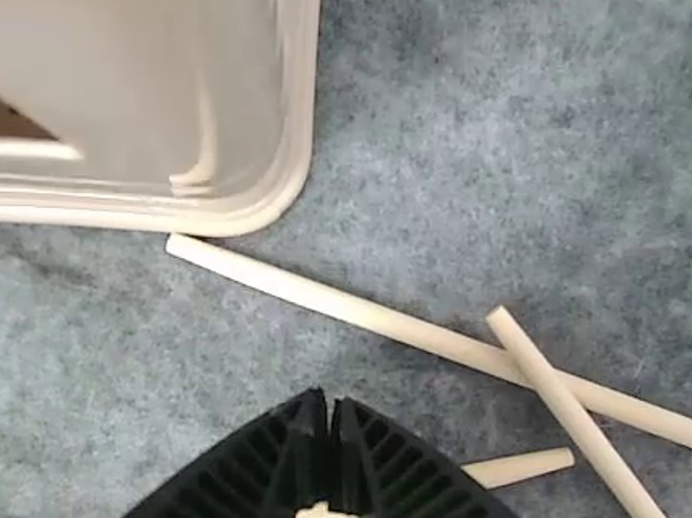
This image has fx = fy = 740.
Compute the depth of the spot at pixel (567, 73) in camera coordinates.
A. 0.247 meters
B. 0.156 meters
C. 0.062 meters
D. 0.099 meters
B
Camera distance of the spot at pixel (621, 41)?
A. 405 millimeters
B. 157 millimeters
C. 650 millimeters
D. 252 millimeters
B
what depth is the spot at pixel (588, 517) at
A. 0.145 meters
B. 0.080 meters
A
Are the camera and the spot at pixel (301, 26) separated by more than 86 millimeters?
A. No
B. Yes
B
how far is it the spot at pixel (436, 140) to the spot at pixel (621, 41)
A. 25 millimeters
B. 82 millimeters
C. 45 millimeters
C
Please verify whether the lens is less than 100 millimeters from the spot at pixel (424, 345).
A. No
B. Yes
A
